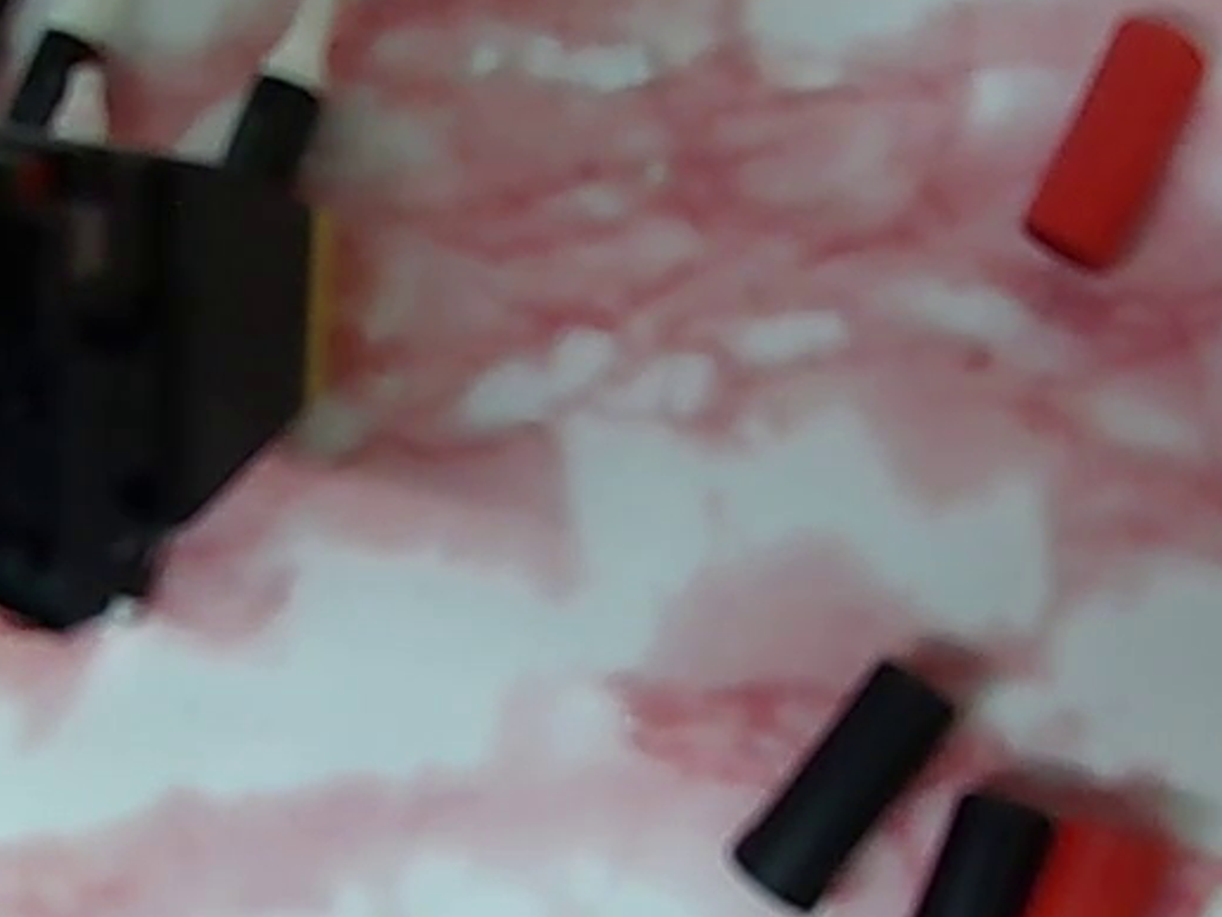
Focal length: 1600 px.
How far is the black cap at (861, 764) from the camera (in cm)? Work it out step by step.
True size ≈ 3.8 cm
Opposite edges: (762, 892), (927, 681)
Size in pixels = sqrt((927 - 762)^2 + (892 - 681)^2) = 268 px
Distance from the camera = focal length * true size / size in pixels = 1600 * 3.8 / 268 = 22.7 cm
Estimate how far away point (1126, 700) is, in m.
0.21
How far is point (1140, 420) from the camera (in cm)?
21.6
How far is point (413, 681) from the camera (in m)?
0.27
